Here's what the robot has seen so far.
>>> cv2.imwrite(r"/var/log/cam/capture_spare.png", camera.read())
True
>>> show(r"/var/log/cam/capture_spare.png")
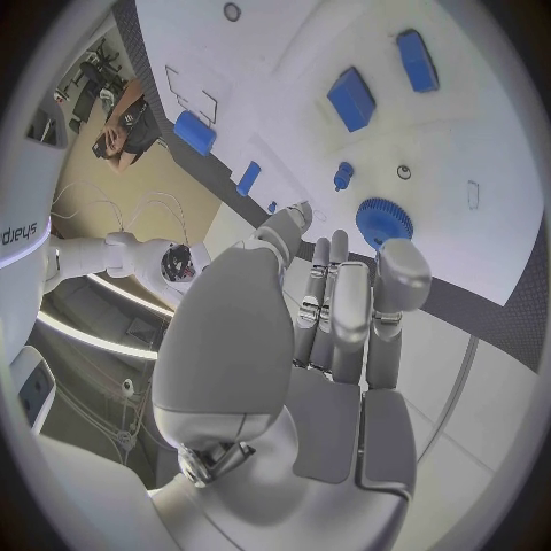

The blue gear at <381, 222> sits 117mm from the camera.
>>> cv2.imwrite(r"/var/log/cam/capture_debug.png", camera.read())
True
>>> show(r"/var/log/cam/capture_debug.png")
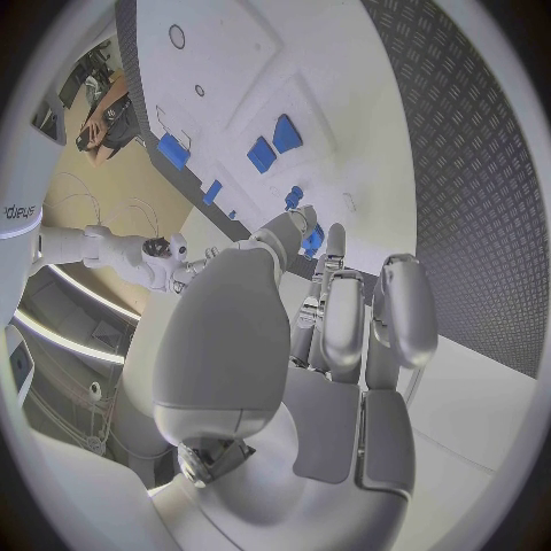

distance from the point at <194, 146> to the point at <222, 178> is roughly 71mm
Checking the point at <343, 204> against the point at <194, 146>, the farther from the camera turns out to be the point at <194, 146>.
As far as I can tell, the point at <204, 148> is 195mm from the camera.
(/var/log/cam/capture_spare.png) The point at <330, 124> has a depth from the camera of 88mm.
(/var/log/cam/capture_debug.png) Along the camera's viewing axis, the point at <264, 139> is 120mm out.
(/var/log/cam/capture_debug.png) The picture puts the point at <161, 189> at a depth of 1469mm.
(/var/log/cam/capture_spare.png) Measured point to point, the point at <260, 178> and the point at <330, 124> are 141mm apart.
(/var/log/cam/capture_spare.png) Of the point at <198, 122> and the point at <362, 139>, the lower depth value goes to the point at <362, 139>.
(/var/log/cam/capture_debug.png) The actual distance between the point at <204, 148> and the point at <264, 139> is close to 139mm.
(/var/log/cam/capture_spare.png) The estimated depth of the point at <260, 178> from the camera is 210mm.
